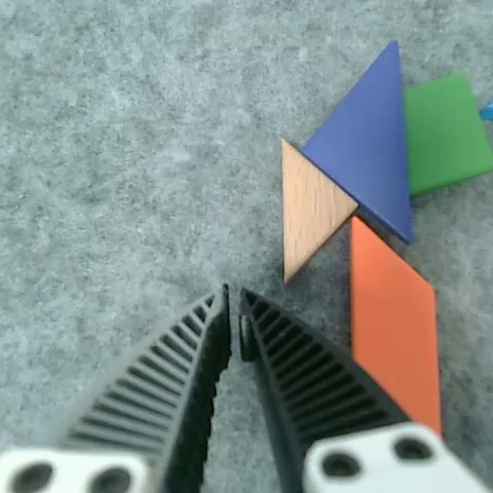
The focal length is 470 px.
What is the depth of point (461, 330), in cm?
14.2
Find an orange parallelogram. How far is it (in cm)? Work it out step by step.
Position in the image: (392, 300)
Endpoints: (351, 327), (435, 323)
Size in the image = sqrt((435 - 351)^2 + (327 - 323)^2) = 84 px
Actual size: about 2.3 cm
Distance = focal length * actual size / size in the image = 470 * 2.3 / 84 = 12.9 cm
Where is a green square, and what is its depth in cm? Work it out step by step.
Position in the image: (449, 148)
Endpoints: (423, 84), (455, 182)
Size in the image = sqrt((455 - 423)^2 + (182 - 84)^2) = 103 px
Actual size: about 3.2 cm
Distance = focal length * actual size / size in the image = 470 * 3.2 / 103 = 14.6 cm
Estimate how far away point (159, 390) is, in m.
0.089
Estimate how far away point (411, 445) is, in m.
0.074
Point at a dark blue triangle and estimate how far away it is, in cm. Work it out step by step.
Position in the image: (357, 148)
Endpoints: (303, 148), (406, 141)
Size in the image = sqrt((406 - 303)^2 + (148 - 141)^2) = 103 px
Actual size: about 3.0 cm
Distance = focal length * actual size / size in the image = 470 * 3.0 / 103 = 13.7 cm
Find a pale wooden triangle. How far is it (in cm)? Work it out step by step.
Position in the image: (316, 205)
Endpoints: (284, 211), (355, 210)
Size in the image = sqrt((355 - 284)^2 + (211 - 210)^2) = 71 px
Actual size: about 2.1 cm
Distance = focal length * actual size / size in the image = 470 * 2.1 / 71 = 13.9 cm
